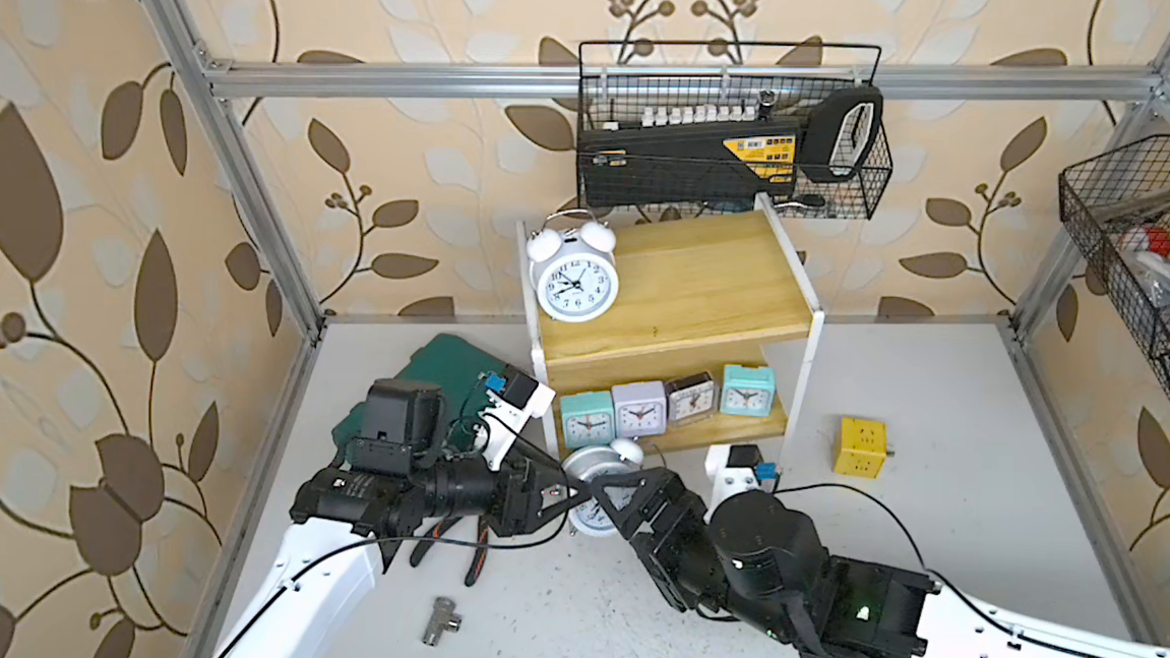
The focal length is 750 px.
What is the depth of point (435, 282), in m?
1.200
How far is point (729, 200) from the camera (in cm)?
88.9
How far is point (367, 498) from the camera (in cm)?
56.1
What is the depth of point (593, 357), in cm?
73.9
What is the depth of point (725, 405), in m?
0.895
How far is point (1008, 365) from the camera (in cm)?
118.2
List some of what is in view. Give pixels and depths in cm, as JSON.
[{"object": "clear square alarm clock", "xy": [689, 400], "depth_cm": 87.6}, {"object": "yellow cube box", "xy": [862, 443], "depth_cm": 101.0}, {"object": "small grey metal clip", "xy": [443, 616], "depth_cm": 89.9}]
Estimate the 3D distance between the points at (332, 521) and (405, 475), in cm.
8.2
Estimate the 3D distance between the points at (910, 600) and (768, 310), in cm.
34.1
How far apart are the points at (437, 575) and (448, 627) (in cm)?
9.8
